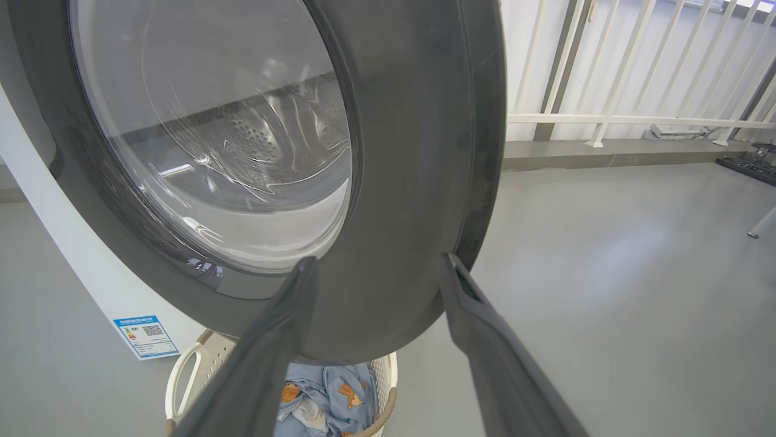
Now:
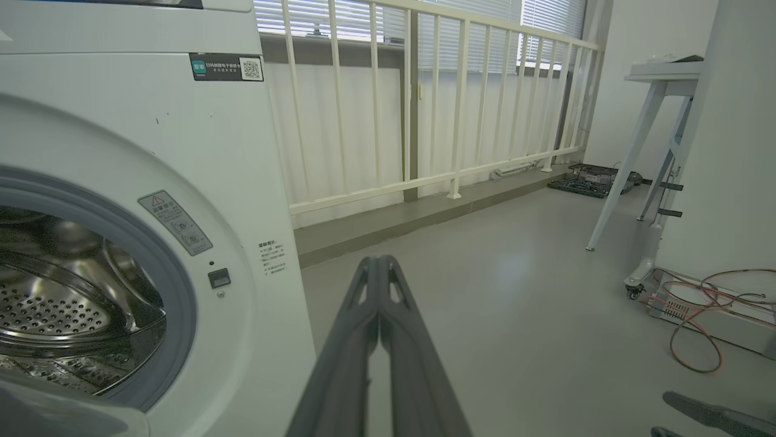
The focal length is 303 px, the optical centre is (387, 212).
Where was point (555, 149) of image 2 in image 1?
[742, 119]
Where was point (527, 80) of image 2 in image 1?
[733, 22]
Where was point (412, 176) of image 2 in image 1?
[553, 110]
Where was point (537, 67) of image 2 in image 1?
[754, 7]
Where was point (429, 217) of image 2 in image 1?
[559, 159]
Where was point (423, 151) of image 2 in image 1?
[574, 84]
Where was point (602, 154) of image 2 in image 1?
out of view
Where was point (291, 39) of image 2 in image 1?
out of view
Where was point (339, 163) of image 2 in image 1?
hidden
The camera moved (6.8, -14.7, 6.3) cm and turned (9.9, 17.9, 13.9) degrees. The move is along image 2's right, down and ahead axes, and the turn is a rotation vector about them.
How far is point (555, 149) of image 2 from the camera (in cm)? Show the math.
Match in image 1: (742, 119)
Lens distortion: too large to triangulate
Depth by eye: about 237.0 cm
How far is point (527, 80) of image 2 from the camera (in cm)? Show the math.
Match in image 1: (733, 22)
Lens distortion: too large to triangulate
Depth by eye: about 189.6 cm
